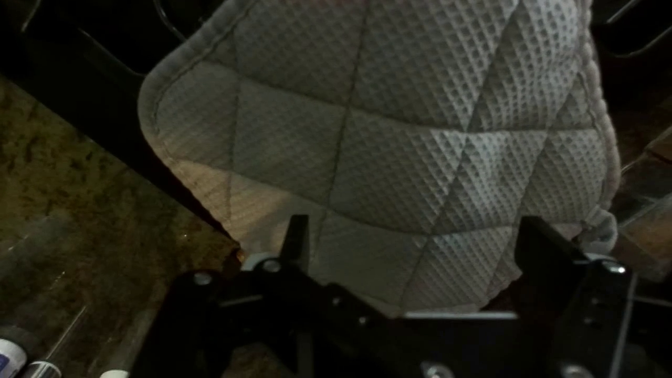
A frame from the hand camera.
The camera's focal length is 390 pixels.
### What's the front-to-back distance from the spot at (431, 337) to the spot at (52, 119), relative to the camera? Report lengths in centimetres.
20.0 cm.

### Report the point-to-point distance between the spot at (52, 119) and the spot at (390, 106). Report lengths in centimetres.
27.3 cm.

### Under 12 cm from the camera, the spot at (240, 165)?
No.

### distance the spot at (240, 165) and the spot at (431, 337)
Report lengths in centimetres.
12.3 cm.

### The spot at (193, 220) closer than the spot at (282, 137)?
No.

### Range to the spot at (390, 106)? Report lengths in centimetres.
15.0 cm.

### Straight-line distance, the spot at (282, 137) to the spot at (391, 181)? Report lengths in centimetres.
5.1 cm.

